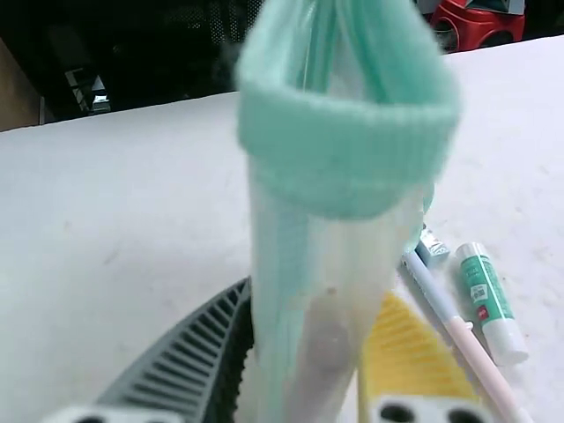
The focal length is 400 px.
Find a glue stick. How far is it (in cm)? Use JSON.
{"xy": [506, 343], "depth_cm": 23.0}
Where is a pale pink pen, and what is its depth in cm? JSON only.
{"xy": [492, 381], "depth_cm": 22.7}
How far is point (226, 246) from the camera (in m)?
0.30
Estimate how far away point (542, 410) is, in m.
0.22
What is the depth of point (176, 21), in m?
0.50
